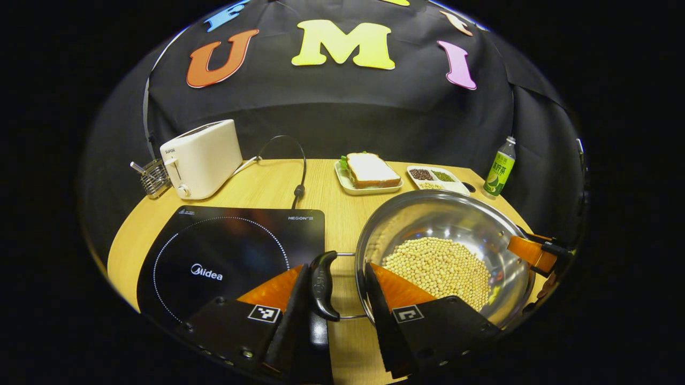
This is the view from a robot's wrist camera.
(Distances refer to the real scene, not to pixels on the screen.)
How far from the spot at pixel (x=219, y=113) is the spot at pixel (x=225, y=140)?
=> approximately 23.2cm
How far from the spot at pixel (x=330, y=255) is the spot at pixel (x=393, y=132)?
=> approximately 55.1cm
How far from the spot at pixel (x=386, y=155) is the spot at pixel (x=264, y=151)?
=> approximately 43.6cm
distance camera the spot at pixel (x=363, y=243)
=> approximately 15.3cm
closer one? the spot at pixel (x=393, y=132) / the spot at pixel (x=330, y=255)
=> the spot at pixel (x=330, y=255)
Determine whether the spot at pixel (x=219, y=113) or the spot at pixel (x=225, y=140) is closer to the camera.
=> the spot at pixel (x=225, y=140)
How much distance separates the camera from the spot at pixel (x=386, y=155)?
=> approximately 60.0cm
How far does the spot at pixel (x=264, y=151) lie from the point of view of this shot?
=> approximately 52.8cm
